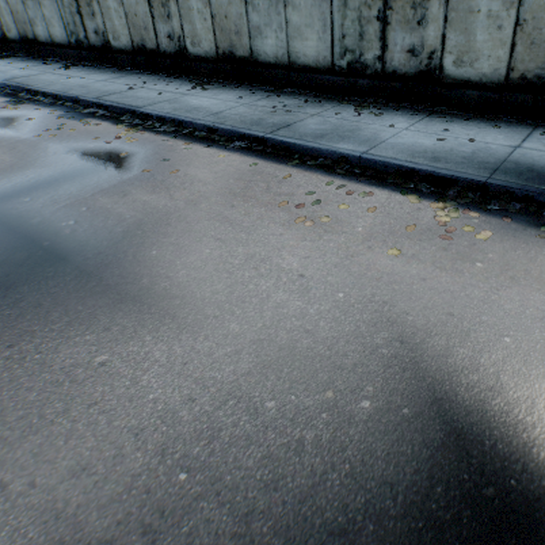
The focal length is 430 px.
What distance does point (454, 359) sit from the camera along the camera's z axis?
3140 mm

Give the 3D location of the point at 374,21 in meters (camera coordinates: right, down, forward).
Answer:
(2.00, -4.91, 7.92)

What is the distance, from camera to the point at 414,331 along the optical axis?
3.43 meters

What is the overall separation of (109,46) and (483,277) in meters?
14.4

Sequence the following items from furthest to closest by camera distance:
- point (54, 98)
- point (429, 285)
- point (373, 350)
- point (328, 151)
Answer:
point (54, 98) → point (328, 151) → point (429, 285) → point (373, 350)

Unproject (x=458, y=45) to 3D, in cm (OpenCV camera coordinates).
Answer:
(334, -407, 712)

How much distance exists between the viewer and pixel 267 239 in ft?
15.9

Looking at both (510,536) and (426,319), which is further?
(426,319)

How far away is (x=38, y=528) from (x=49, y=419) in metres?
0.74

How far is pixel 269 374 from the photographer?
326 cm

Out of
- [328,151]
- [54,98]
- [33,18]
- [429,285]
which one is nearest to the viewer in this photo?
[429,285]

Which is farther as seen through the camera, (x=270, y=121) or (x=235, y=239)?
(x=270, y=121)

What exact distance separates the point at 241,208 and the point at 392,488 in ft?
12.6

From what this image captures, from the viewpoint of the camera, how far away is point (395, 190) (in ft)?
18.3

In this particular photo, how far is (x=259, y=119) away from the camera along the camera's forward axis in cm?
813

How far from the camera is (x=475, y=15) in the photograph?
22.0 ft

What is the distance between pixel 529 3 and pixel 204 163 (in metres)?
5.77

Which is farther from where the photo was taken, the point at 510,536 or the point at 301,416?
the point at 301,416

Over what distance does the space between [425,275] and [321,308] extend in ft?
3.53

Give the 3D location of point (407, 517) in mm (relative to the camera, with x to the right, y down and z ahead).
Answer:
(731, 1295, 2337)

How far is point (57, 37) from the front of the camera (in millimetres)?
15831

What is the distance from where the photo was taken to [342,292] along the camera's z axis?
13.0 ft

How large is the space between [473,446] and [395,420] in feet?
1.61
